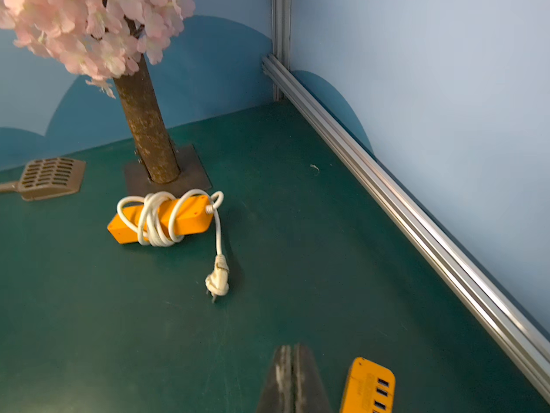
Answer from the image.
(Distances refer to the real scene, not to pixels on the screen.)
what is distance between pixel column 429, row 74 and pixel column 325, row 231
272 millimeters
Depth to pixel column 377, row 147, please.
535 millimeters
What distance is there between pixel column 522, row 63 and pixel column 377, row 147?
258 millimeters
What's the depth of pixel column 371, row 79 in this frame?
500 millimeters
